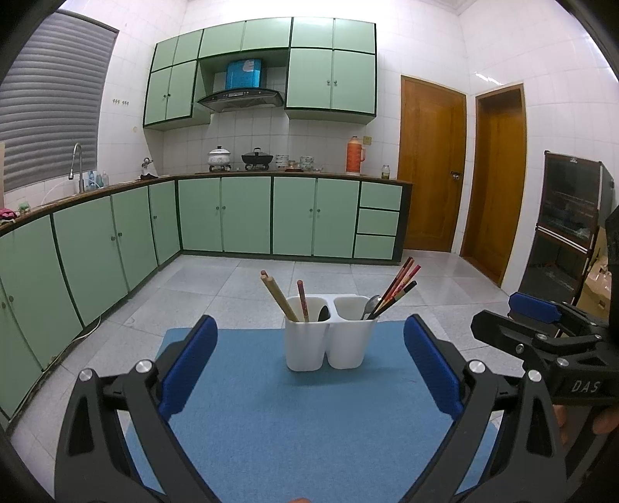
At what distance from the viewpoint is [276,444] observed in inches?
9.70

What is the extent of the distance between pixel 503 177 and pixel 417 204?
1.116 meters

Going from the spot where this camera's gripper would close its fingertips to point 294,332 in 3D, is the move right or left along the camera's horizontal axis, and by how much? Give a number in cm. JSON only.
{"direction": "left", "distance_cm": 2.5}

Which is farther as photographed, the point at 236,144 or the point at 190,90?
the point at 236,144

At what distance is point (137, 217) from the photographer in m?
1.392

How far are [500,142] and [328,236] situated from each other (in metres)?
2.254

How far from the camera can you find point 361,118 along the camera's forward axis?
1.909 meters

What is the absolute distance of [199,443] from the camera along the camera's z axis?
223 millimetres

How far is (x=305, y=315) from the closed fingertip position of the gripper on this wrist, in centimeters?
22.8

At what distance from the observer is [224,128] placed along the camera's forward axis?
7.303ft

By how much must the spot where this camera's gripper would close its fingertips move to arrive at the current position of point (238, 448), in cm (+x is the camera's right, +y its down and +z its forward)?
(-9.9, 23.0, 10.0)

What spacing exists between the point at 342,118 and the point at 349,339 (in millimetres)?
2223

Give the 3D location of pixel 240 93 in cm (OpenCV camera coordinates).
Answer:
(-62.3, -142.8, 169.6)

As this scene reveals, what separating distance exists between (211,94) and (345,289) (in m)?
2.077

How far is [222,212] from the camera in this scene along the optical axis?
201.9cm

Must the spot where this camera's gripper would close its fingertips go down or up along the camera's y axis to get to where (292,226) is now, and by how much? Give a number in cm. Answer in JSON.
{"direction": "up", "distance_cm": 26.8}

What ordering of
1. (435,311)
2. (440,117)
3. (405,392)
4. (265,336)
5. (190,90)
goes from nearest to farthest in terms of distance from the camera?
(405,392)
(265,336)
(435,311)
(190,90)
(440,117)

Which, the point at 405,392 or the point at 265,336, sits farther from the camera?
the point at 265,336

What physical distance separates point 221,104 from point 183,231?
1.322 metres

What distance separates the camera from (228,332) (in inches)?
18.41

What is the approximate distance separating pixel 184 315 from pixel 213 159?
1491 millimetres

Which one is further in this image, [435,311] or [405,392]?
[435,311]

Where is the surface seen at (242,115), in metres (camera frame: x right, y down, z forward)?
(-0.739, -1.491, 2.179)

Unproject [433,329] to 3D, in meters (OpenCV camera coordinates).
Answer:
(0.753, 0.467, 1.270)

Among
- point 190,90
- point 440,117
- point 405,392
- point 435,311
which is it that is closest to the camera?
point 405,392

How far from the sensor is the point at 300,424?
0.283 meters

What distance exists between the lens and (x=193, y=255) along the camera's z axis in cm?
217.2
